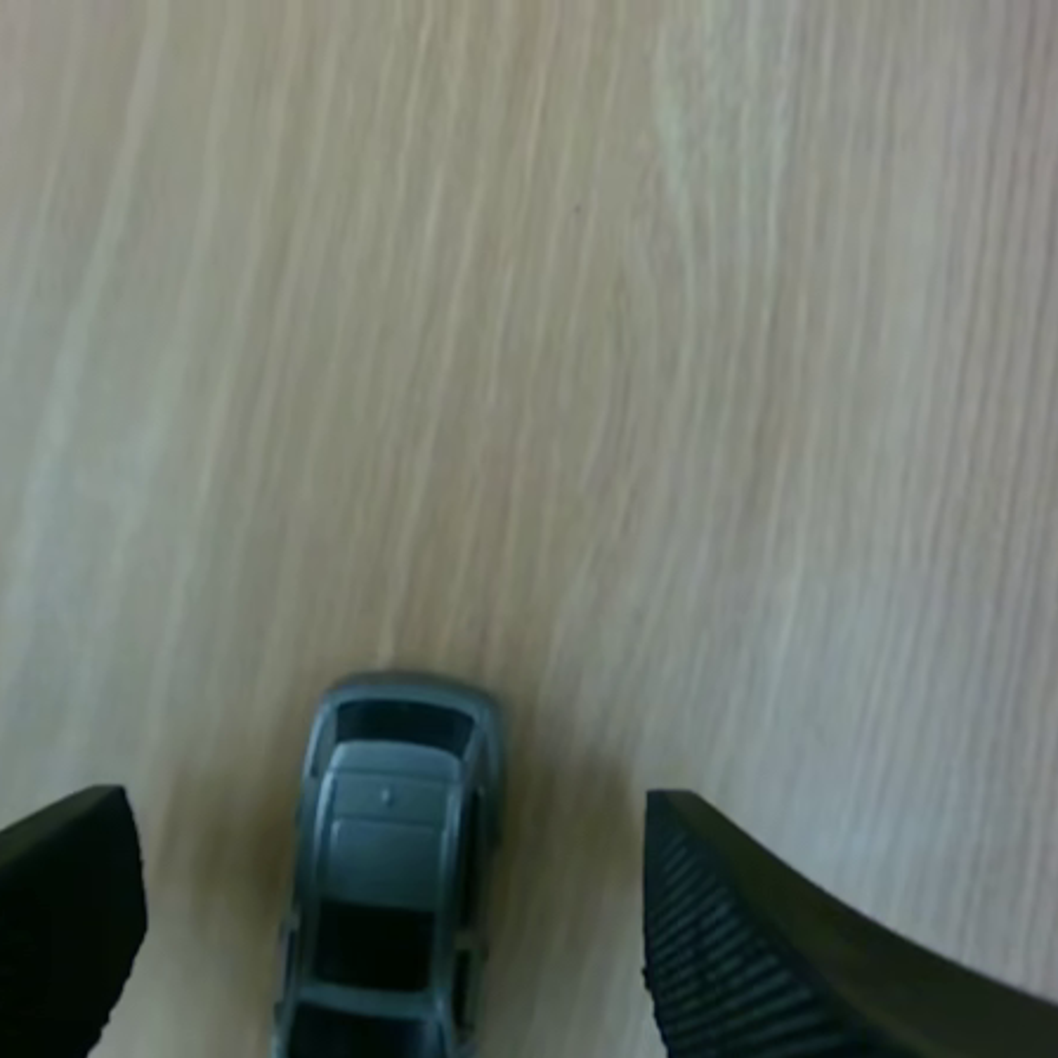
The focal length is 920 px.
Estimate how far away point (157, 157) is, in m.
0.136
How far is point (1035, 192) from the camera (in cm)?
14.0
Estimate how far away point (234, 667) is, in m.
0.132
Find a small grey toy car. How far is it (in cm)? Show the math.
Pixel: (402, 797)
Endpoints: (290, 898), (480, 919)
Apparent span = √((480 − 290)² + (919 − 898)²) = 191 px
Physical span ≈ 2.3 cm
Distance from the camera = focal length × physical span ÷ apparent span = 920 × 2.3 ÷ 191 = 11.1 cm
